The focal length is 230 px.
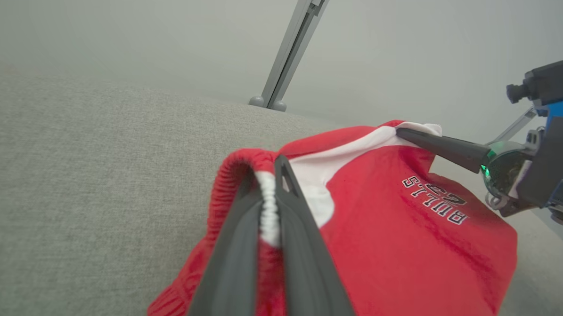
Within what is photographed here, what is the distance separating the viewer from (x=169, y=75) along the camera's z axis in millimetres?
518

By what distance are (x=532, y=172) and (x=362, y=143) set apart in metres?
0.138

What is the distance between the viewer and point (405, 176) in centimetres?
24.8

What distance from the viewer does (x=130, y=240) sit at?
0.130 metres

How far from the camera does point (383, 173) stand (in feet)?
0.788

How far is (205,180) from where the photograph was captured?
7.20 inches

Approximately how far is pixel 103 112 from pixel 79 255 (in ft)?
0.446

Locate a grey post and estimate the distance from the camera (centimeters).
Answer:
(294, 46), 54.3 centimeters

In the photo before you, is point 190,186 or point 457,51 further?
point 457,51

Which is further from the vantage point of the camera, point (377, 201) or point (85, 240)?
point (377, 201)

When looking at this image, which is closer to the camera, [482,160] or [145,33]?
[482,160]

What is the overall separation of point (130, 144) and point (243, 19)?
0.409 meters

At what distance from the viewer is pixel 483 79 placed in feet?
2.441

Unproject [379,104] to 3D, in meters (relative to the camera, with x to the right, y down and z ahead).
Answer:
(0.310, -0.170, 0.730)

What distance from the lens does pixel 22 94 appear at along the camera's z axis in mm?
176

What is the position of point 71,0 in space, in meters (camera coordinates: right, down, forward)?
(-0.386, -0.290, 0.377)

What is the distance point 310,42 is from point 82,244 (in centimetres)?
56.5

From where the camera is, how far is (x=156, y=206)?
0.496 feet
